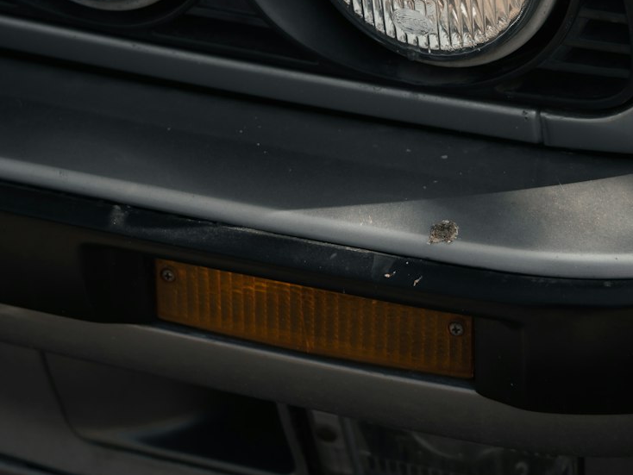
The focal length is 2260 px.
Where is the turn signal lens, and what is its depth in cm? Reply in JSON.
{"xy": [316, 321], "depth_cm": 112.9}
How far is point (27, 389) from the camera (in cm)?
130.2
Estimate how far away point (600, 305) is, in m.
1.07
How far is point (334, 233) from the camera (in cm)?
110.2
